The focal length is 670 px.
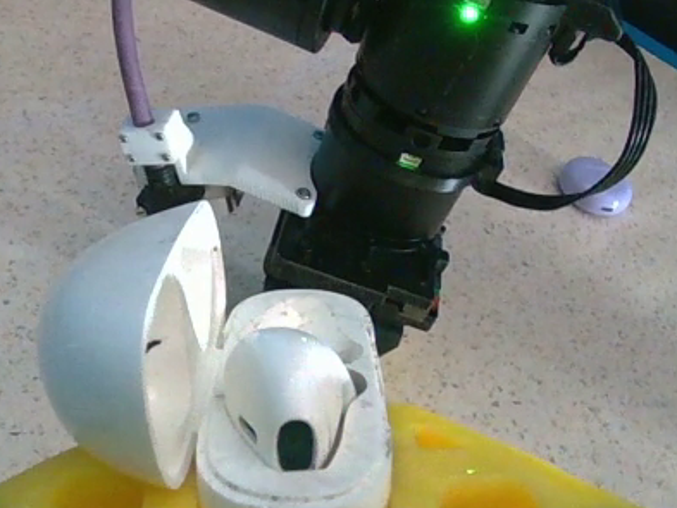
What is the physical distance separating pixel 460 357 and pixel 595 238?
16.0 cm

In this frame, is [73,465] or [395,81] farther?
[395,81]

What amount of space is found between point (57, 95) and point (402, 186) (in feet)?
0.95

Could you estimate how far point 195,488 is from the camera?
0.07m

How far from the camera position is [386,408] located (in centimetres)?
7.6

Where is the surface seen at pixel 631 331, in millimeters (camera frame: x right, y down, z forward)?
(169, 44, 406)

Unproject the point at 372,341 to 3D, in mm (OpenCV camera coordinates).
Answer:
(4, 11, 87)

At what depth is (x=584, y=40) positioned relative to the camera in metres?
0.21

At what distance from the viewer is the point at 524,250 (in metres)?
0.43

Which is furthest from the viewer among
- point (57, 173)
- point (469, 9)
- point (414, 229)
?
point (57, 173)

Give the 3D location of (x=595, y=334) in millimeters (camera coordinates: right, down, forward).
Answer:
(145, 45, 397)

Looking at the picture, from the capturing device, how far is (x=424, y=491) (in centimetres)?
6.9

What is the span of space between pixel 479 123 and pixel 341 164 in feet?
0.16

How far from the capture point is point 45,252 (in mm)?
334

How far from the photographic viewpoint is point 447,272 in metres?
0.40

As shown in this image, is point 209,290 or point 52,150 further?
point 52,150

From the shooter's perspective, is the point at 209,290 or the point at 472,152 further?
the point at 472,152

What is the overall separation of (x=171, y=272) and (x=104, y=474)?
0.02m

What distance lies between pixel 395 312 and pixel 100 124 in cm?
25.8

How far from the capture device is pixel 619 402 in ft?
1.20

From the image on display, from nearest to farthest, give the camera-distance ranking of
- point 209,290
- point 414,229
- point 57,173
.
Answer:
point 209,290
point 414,229
point 57,173

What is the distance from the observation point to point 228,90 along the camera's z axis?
47.4cm

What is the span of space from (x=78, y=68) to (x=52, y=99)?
4.1cm
